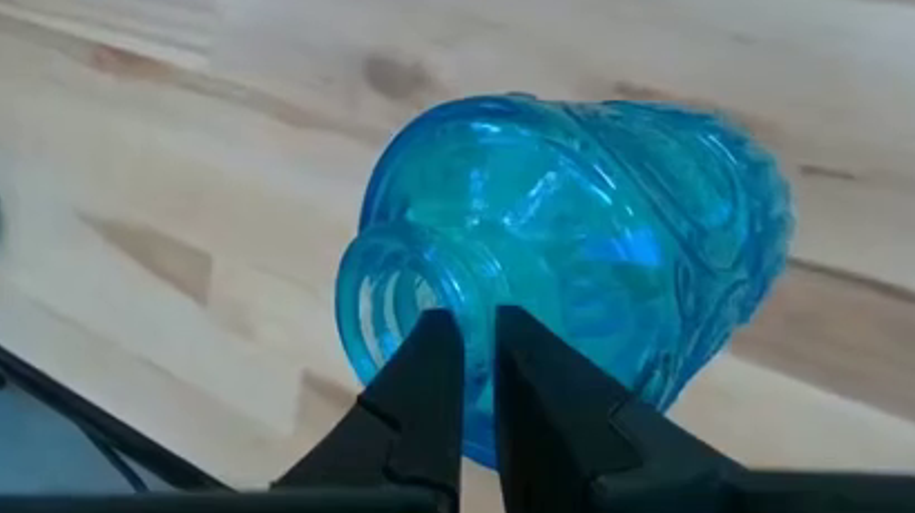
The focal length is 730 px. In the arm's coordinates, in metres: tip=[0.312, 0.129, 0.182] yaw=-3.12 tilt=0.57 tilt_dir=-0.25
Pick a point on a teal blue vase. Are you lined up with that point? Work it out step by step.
Teal blue vase: at (585, 270)
Spot straight below the gripper: (525, 305)
Error right in the image: about 0.007 m
Error up in the image: about 0.005 m
Image right, in the arm's axes = (cos(yaw), sin(yaw)) = (cos(-3.12), sin(-3.12)) = (-1.000, -0.022)
Image up, in the arm's axes = (-sin(yaw), cos(yaw)) = (0.022, -1.000)
Move = error right * image right + error up * image up = 0.007 * (-1.000, -0.022) + 0.005 * (0.022, -1.000) = (-0.007, -0.005) m
Target = tip + move = (0.312, 0.129) + (-0.007, -0.005) = (0.305, 0.124) m
Length of the move = sqrt((-0.007)^2 + (-0.005)^2) = 0.009 m
Lined up (within 0.02 m)? 0.009 < 0.02, so yes
